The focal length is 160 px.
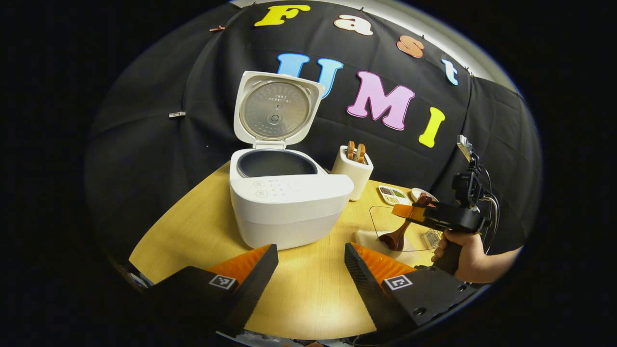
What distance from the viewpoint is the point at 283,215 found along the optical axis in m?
0.232

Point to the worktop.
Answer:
(308,294)

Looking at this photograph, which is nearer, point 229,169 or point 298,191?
point 298,191

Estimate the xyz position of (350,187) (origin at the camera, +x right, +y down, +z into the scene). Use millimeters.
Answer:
(80, 23, 289)

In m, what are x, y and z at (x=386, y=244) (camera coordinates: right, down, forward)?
(0.222, 0.218, 0.360)

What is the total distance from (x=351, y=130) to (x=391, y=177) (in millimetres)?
425

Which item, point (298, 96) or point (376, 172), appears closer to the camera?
point (298, 96)

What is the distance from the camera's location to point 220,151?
2.514 ft

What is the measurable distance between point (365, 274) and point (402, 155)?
0.920m

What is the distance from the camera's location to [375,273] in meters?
0.082

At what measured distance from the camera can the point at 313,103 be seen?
42.0cm

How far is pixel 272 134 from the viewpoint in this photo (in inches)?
17.85

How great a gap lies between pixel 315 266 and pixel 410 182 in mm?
931

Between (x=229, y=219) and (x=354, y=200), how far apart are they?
442mm

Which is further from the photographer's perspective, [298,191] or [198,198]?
[198,198]

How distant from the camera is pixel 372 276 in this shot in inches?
3.12

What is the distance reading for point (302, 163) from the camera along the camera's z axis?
452 mm

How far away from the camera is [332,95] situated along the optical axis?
0.658 m
